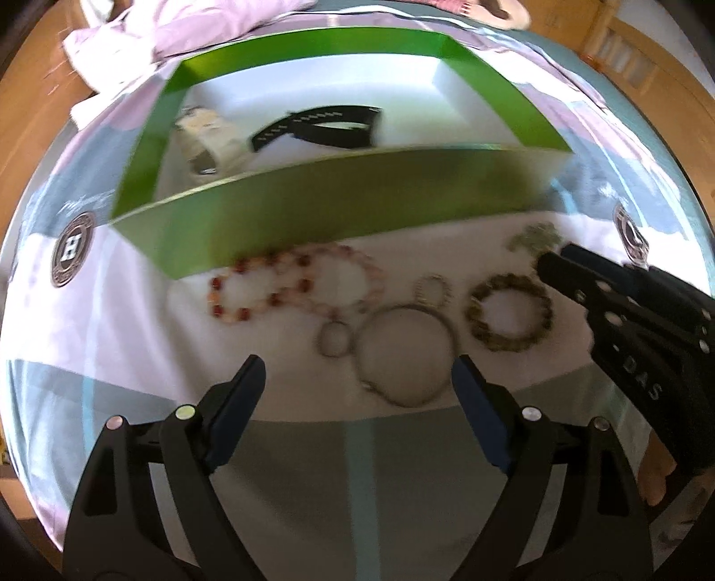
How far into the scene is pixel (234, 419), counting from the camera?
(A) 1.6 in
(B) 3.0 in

B

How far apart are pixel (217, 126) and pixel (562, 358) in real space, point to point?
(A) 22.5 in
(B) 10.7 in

B

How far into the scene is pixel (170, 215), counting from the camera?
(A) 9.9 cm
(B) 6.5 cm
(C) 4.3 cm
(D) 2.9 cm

A

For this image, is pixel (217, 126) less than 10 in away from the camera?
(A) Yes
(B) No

A

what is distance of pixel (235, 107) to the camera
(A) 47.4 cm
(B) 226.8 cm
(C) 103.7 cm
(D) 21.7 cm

D

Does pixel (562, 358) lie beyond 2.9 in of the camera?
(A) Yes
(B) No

A

